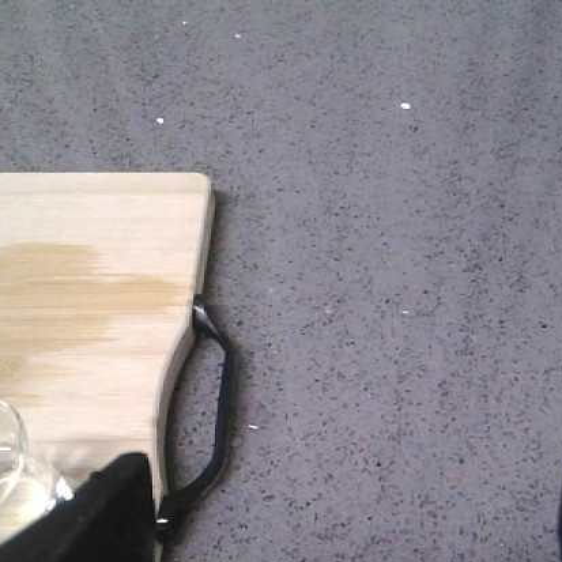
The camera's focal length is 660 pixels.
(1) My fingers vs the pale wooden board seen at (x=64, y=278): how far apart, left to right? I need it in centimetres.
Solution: Left: 13.8 centimetres
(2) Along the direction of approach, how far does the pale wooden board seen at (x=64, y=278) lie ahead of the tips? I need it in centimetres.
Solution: Approximately 20.3 centimetres
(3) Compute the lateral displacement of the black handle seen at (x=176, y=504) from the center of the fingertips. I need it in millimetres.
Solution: Left: 71 millimetres
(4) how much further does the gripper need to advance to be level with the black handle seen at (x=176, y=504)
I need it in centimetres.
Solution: Approximately 11.6 centimetres
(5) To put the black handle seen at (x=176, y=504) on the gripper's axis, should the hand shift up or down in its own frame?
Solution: Down
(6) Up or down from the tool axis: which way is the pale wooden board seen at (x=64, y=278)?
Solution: Down
